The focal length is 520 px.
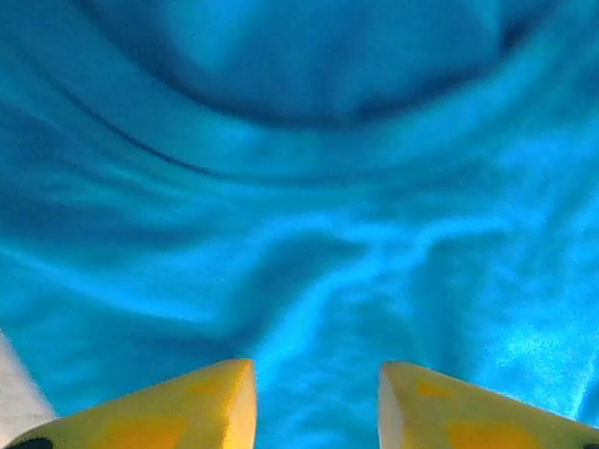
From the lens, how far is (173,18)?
0.12 metres

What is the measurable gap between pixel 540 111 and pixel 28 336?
0.15m

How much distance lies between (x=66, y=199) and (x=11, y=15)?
43 mm

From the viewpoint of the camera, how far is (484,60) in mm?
139

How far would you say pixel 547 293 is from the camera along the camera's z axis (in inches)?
6.80

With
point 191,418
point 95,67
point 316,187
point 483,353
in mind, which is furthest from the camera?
point 483,353

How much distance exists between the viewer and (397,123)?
5.44 inches

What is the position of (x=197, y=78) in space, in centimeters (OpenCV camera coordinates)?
(-2.5, -3.6, 12.7)

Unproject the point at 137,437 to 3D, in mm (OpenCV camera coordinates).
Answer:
(-22, 29, 73)

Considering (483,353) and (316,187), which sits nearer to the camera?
(316,187)

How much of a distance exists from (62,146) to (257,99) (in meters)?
0.05

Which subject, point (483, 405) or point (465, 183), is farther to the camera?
point (465, 183)

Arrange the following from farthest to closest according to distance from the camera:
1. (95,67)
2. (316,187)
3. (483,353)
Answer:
(483,353) > (316,187) > (95,67)

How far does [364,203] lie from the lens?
0.15 meters

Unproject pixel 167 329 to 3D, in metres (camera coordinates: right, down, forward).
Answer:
(-0.037, 0.029, 0.147)

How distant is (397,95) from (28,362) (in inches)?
4.88

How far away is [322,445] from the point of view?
17.3 cm

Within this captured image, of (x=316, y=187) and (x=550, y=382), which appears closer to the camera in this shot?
(x=316, y=187)

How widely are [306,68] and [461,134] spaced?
47 millimetres

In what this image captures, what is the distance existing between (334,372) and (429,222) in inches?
2.17

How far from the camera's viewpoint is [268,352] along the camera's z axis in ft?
0.50

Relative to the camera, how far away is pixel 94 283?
137 mm

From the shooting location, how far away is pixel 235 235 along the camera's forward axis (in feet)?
0.46
